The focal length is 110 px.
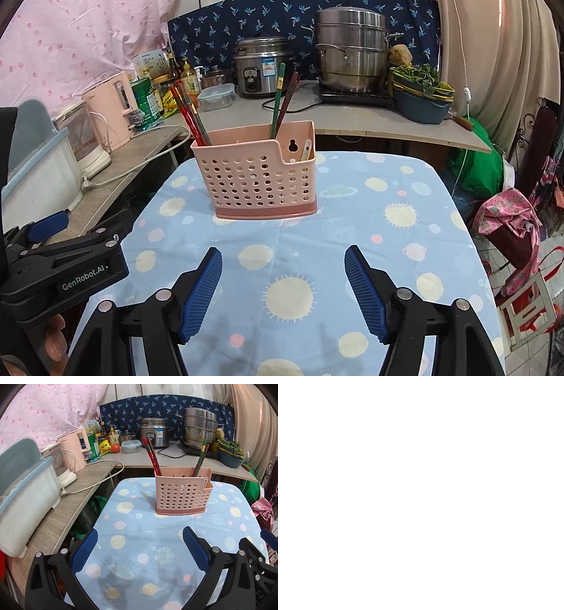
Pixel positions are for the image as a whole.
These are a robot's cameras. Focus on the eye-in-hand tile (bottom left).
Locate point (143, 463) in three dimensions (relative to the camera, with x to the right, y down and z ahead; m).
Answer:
(0.026, -0.194, 0.596)

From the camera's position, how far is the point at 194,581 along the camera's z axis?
174mm

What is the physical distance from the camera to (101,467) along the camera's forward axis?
0.543 metres

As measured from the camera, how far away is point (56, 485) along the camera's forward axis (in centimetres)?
31.0

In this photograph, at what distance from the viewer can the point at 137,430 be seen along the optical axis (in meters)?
0.980

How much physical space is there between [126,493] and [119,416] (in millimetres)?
941

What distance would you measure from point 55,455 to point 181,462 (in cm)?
75.2

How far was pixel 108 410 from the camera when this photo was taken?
2.701ft

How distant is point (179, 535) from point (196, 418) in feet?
2.359

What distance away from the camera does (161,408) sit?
741 mm

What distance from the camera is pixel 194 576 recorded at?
184mm

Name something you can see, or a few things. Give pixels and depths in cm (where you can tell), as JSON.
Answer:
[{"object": "pink perforated utensil holder", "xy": [184, 495], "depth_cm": 29.0}, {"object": "loose power plug", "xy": [66, 493], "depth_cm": 35.5}, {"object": "steel steamer pot", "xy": [200, 427], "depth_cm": 51.6}, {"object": "white dish box", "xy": [26, 505]}, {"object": "rice cooker", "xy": [155, 432], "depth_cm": 68.6}, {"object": "kettle", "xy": [64, 465], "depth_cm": 48.9}]

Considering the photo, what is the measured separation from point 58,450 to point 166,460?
2.111ft

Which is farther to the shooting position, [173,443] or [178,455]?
[173,443]

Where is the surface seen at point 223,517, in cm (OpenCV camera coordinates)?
(30.6, 7.5, 29.6)

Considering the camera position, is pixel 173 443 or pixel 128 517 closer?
pixel 128 517

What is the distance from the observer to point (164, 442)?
2.490 ft

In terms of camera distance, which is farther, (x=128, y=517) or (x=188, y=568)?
(x=128, y=517)
